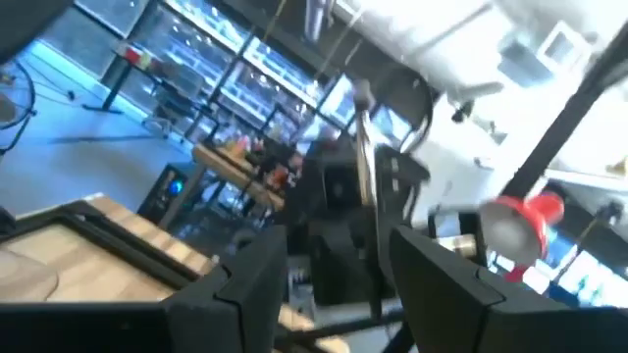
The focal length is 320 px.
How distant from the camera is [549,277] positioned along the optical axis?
4561 millimetres

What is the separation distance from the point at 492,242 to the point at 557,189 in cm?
532.0

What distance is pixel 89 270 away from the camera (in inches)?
21.38

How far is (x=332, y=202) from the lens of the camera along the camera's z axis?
9.96 inches

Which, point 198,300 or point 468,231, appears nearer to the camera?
point 198,300

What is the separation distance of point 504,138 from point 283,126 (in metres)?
2.962

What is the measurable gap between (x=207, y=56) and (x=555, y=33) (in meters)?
3.779

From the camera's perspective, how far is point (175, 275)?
0.650m

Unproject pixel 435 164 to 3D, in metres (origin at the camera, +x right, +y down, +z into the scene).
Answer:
(1.694, -0.218, 4.511)

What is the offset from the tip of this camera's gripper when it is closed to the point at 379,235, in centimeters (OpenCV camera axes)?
(3.2, 1.9, 10.3)

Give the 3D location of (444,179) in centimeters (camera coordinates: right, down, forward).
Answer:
(180.6, 0.5, 447.5)

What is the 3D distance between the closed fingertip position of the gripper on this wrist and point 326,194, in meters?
0.143

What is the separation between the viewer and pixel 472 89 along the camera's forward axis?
4.037 meters

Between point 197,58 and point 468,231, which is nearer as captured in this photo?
point 468,231

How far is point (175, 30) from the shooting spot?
13.700 feet

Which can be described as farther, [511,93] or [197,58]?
[197,58]

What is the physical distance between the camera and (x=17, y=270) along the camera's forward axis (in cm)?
46.1

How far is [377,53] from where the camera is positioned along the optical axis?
447.6 centimetres

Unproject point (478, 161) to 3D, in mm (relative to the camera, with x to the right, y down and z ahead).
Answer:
(2242, -252, 4368)

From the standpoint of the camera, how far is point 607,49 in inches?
24.74

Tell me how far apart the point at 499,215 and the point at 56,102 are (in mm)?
4041

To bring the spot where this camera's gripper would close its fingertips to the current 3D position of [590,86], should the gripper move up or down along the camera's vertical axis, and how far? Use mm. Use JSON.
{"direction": "up", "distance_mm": 203}

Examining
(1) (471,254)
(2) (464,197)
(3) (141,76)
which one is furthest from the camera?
(2) (464,197)

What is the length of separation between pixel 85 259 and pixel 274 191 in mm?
1384

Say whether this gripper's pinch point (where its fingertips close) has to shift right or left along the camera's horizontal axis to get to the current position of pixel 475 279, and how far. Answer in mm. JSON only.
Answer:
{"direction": "right", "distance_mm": 24}

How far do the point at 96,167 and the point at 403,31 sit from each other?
11.758 feet

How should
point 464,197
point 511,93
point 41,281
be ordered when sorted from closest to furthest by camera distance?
point 41,281
point 511,93
point 464,197
